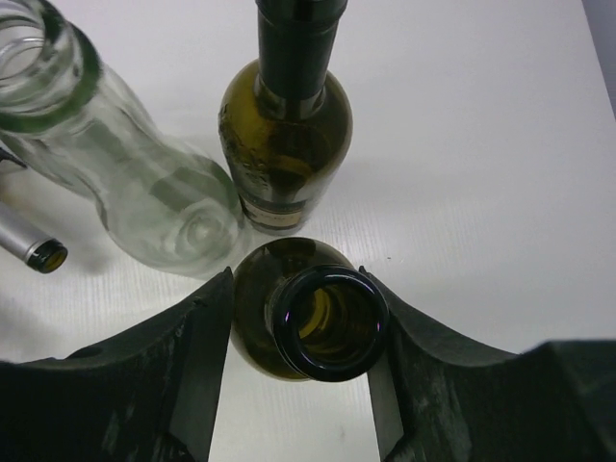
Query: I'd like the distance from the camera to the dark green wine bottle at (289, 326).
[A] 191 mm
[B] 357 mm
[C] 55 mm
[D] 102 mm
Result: D
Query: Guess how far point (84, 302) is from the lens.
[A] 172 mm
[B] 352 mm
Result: B
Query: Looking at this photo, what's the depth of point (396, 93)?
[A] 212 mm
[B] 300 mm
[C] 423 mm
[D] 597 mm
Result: C
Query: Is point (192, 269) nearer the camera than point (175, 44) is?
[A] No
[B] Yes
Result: B
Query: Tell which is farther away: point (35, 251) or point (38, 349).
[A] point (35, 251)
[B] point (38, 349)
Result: B
